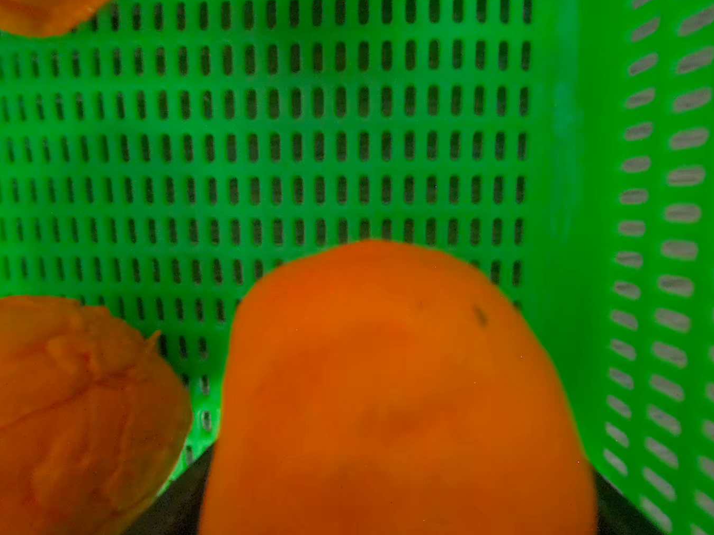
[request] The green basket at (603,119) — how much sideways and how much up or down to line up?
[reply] right: 0.063 meters; up: 0.074 meters
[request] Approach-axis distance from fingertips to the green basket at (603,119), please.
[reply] 0.043 meters
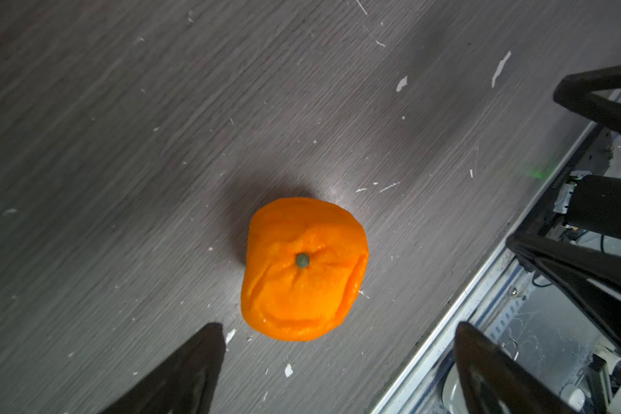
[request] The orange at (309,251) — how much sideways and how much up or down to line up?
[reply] left: 0.011 meters; up: 0.019 meters
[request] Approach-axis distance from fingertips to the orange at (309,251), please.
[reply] 0.027 meters
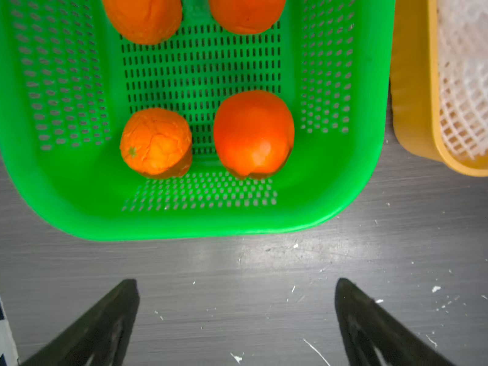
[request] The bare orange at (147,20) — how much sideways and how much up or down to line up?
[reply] left: 0.068 meters; up: 0.119 meters
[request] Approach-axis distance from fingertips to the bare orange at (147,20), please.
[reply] 0.140 meters
